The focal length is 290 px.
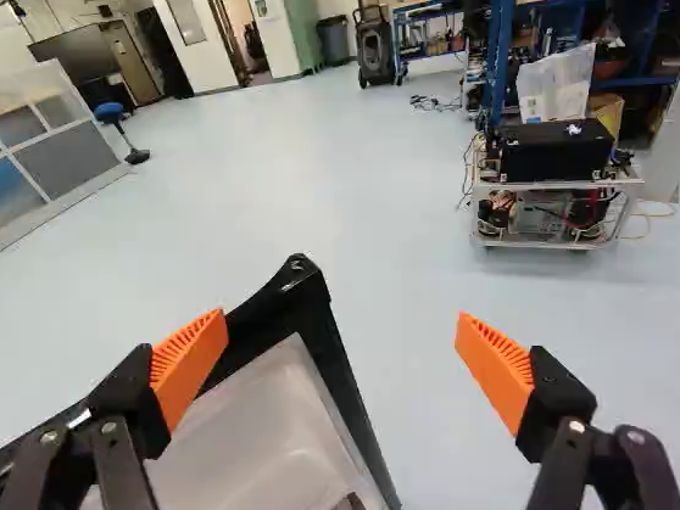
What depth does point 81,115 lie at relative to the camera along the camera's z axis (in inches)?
117.77

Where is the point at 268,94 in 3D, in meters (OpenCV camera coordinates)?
(-1.387, -3.155, 5.699)

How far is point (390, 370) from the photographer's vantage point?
96.6cm

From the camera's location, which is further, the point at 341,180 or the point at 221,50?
the point at 221,50

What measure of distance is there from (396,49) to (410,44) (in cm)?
29.5

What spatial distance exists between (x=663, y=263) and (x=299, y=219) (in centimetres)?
171.1

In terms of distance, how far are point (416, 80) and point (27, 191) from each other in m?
4.706

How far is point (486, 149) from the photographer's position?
45.22 inches

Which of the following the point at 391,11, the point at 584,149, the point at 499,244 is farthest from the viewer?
the point at 391,11

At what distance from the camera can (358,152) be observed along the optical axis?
2.488 m

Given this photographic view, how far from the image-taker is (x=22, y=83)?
2.541m

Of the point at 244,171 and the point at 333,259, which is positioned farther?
the point at 244,171

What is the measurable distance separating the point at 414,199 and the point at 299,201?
2.592 feet

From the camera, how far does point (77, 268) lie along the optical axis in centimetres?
196.1

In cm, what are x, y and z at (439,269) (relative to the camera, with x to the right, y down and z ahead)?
(44.4, 6.8, 127.4)

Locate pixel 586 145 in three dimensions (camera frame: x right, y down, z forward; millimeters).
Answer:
(783, -347, 886)

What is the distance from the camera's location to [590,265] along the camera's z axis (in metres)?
1.111

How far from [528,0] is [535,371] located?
79.72 inches

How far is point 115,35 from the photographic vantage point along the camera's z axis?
6617 mm

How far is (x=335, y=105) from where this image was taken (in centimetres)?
389.8

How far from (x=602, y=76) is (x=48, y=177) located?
4461 millimetres

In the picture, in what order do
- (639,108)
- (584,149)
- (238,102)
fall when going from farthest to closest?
1. (238,102)
2. (639,108)
3. (584,149)

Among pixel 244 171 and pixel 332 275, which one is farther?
pixel 244 171
